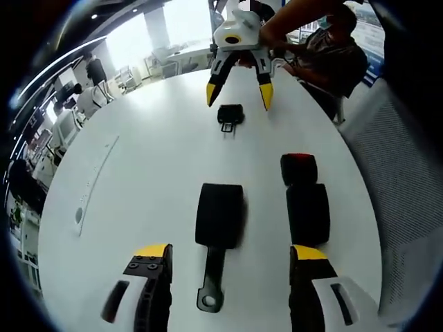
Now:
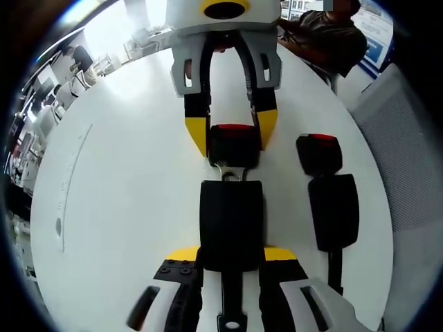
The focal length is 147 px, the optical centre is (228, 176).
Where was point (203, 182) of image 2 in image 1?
[203, 185]
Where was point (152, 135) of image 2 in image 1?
[171, 151]
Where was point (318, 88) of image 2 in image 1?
[313, 111]
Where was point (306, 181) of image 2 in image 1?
[285, 189]
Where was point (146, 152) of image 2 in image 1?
[166, 163]
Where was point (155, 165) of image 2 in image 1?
[172, 173]
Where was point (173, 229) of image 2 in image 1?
[181, 219]
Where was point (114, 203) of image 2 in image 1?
[137, 199]
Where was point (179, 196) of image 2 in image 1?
[188, 196]
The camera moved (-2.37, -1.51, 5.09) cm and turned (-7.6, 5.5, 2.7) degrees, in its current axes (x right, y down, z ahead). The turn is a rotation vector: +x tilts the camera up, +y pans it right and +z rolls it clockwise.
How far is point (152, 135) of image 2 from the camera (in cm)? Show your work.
Match in image 1: (171, 151)
Lens distortion: too large to triangulate
Depth ~ 17.5 cm
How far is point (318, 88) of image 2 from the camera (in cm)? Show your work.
Match in image 1: (313, 111)
Lens distortion: too large to triangulate
Depth ~ 22.5 cm
